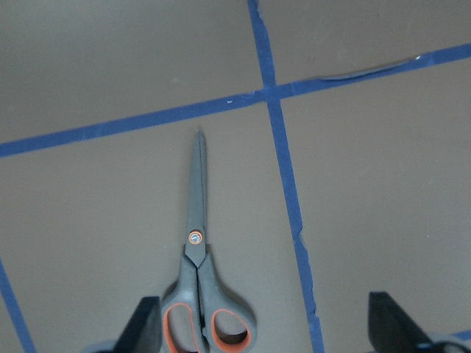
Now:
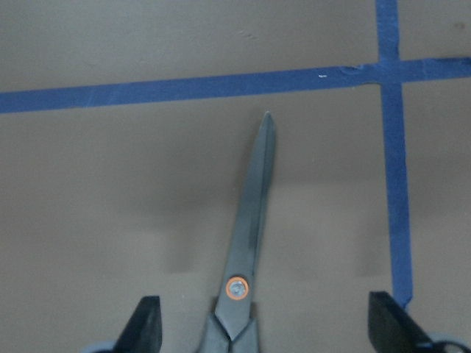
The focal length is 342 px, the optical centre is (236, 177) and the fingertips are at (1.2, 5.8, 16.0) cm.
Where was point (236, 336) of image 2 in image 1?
[199, 264]
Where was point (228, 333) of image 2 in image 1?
[194, 263]
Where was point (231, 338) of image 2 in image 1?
[196, 266]
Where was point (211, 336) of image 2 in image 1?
[184, 267]
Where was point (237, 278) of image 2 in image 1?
[194, 232]
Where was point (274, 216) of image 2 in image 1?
[212, 192]
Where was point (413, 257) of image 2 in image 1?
[300, 204]
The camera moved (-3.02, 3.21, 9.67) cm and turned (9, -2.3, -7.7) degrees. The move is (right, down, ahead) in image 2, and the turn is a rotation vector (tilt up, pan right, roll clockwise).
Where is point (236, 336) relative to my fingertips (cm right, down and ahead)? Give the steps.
In image 1: (199, 264)
Lens distortion: small
With the camera's turn undone = (199, 264) rotated by (-9, 2.3, 7.7) degrees = (196, 318)
Disparity in x = 196 - 236 = -40 px
Pixels from centre = 196 - 236 = -40 px
Depth = (focal length * move right - pixels from centre * move ahead) / disparity = (342 * (-3.02) - (-40) * 9.67) / (-40) = (-1032.84 - (-386.8)) / (-40) = -646.04 / (-40) = 16.2 cm
Right of the camera = (x - centre x) * depth / focal length = (236 - 236) * 16.2 / 342 = 0.0 cm
Down from the camera = (y - centre y) * depth / focal length = (336 - 177) * 16.2 / 342 = 7.5 cm
From the fingertips = (right, down, depth) - fingertips = (0.0, 7.5, 16.2) - (1.2, 5.8, 16.0) = (-1.2, 1.7, 0.2) cm
If I closed now, would that point be between the fingertips? maybe
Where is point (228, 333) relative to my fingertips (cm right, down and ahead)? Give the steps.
In image 1: (194, 263)
Lens distortion: small
With the camera's turn undone = (194, 263) rotated by (-9, 2.3, 7.7) degrees = (191, 316)
Disparity in x = 191 - 228 = -37 px
Pixels from centre = 191 - 236 = -45 px
Depth = (focal length * move right - pixels from centre * move ahead) / disparity = (342 * (-3.02) - (-45) * 9.67) / (-37) = (-1032.84 - (-435.15)) / (-37) = -597.69 / (-37) = 16.2 cm
Right of the camera = (x - centre x) * depth / focal length = (228 - 236) * 16.2 / 342 = -0.4 cm
Down from the camera = (y - centre y) * depth / focal length = (333 - 177) * 16.2 / 342 = 7.4 cm
From the fingertips = (right, down, depth) - fingertips = (-0.4, 7.4, 16.2) - (1.2, 5.8, 16.0) = (-1.6, 1.6, 0.2) cm
If I closed now, would that point be between the fingertips? maybe
